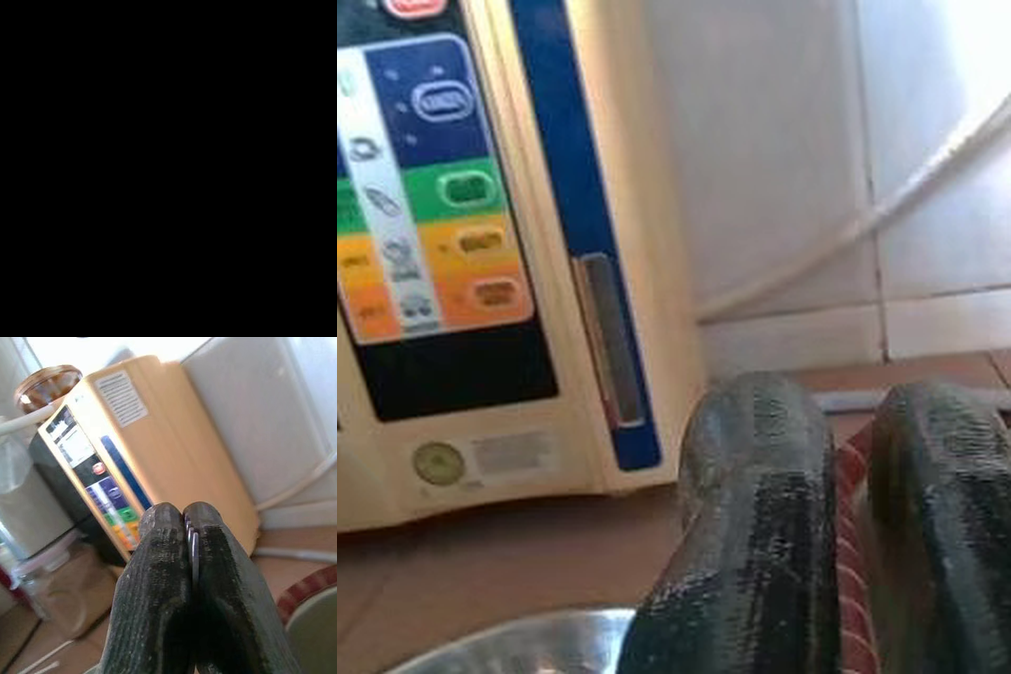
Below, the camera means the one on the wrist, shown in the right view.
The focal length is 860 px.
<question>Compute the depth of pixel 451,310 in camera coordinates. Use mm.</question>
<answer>329 millimeters, roughly.</answer>
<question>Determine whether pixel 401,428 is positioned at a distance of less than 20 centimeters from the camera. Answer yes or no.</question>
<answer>No.</answer>
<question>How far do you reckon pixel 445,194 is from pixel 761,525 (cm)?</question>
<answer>Around 27.1 centimeters, point to point.</answer>
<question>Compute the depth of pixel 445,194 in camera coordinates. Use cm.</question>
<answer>Around 31.6 centimeters.</answer>
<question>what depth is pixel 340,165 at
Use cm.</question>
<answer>Roughly 31.5 centimeters.</answer>
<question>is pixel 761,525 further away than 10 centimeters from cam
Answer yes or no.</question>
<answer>No.</answer>
